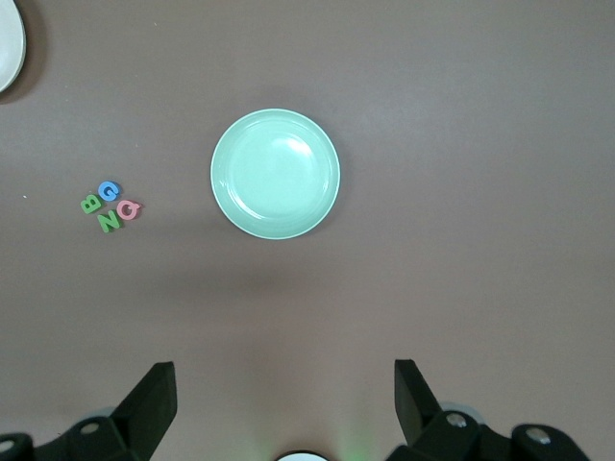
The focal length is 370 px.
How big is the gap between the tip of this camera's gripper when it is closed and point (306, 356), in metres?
0.51

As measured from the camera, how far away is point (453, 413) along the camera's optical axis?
10.6cm

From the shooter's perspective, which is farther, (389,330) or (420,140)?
(389,330)

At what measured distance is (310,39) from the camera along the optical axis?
0.56 m

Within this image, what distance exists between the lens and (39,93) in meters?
0.58

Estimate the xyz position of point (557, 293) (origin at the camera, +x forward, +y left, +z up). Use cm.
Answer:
(61.5, -41.4, -10.3)

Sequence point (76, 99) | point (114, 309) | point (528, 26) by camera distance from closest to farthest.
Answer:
1. point (528, 26)
2. point (76, 99)
3. point (114, 309)

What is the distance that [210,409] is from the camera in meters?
0.67

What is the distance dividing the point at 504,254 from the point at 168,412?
1.962 ft

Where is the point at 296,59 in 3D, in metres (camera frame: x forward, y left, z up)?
(0.561, 0.020, 0.262)

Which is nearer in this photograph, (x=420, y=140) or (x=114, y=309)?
(x=420, y=140)

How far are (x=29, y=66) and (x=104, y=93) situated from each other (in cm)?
12.1

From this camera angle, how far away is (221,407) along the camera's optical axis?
67.2 cm

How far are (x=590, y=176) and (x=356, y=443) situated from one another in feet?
1.97

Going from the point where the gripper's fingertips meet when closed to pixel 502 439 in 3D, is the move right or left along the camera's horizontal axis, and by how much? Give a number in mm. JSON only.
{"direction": "right", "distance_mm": 65}

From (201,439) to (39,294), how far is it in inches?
15.29

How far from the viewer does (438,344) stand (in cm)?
63.8

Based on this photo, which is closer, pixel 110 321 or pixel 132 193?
pixel 132 193

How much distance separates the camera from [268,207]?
598 mm

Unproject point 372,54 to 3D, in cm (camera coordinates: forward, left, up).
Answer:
(55.6, -9.4, 26.8)

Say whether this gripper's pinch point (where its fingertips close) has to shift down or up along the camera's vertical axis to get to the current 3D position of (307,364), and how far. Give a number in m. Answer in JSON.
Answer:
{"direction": "down", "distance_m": 0.173}

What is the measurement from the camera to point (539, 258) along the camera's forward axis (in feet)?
1.99

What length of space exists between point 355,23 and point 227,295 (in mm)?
474

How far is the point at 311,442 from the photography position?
680 millimetres

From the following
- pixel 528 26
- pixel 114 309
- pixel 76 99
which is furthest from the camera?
pixel 114 309

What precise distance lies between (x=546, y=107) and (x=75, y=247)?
31.13 inches

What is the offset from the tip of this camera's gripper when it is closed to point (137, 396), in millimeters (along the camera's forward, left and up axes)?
(-43, 46, 6)
